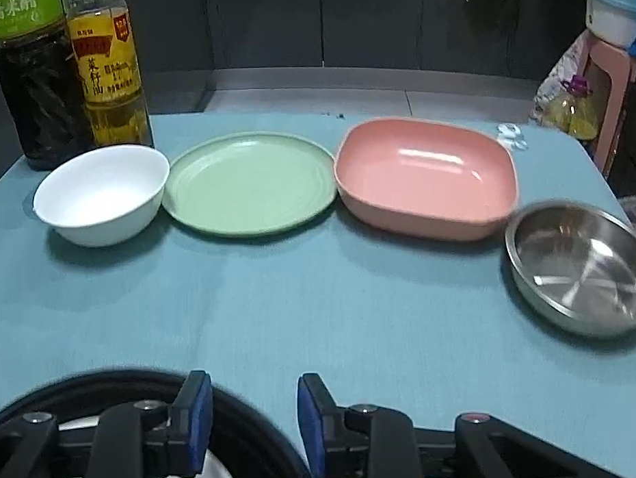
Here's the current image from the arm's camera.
**A hand reaching in from which edge of the photo is less likely to knock the steel bowl near (580, 265), right or left?**
left

**Suppose a robot drags the white bowl near (105, 194) a little to the left. Relative to the image, is that toward the centre or away from the centre?**
away from the centre

